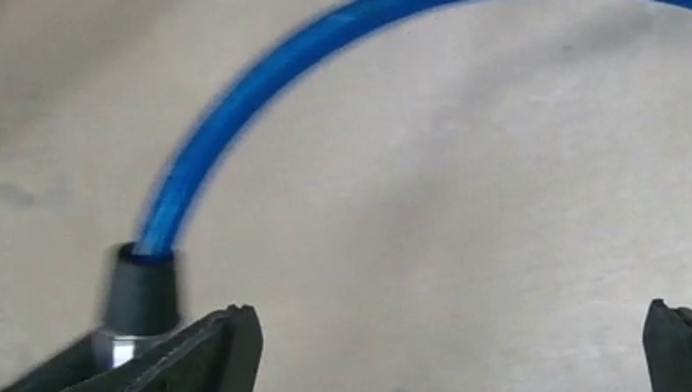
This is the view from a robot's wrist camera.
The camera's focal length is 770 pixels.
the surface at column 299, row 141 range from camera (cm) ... 34.9
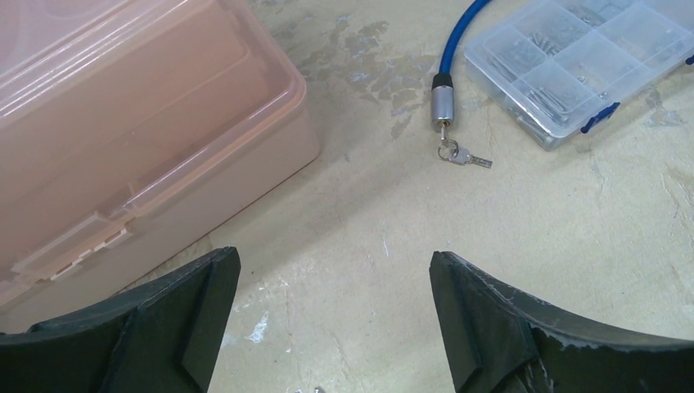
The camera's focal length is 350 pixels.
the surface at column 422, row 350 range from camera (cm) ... 29.2
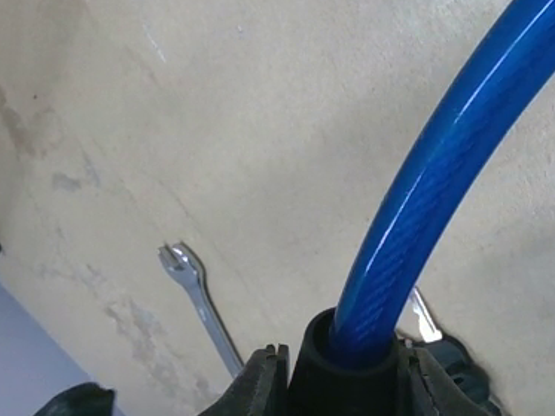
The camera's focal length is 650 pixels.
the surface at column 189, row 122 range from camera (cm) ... 33.0
